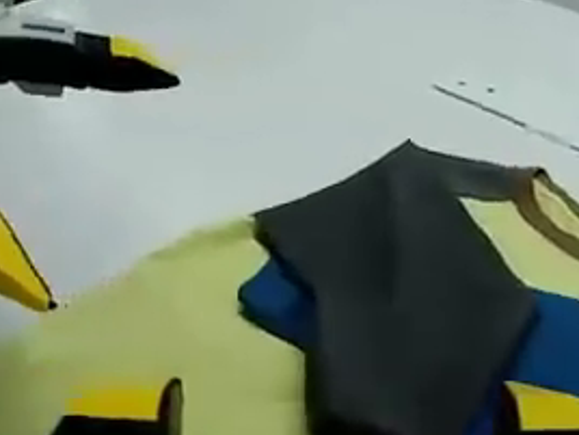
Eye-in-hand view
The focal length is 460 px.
Question: What depth does the camera see pixel (361,347) at?
Answer: 229 millimetres.

Question: Can you tell how far pixel (294,284) is from the camera?
Answer: 270 millimetres.

Question: Need depth of pixel (102,161) from the camera.
Answer: 405 millimetres.

Question: How far does pixel (143,9) lie from the point of view of this shot?
Answer: 912 millimetres.

Question: Using depth, how far is pixel (456,334) from pixel (143,9)?
Answer: 958 millimetres.

Question: So how far away from us is pixel (456,334) in this picture?
Answer: 229 millimetres.

Question: the depth at pixel (286,399)?
Answer: 215 millimetres.

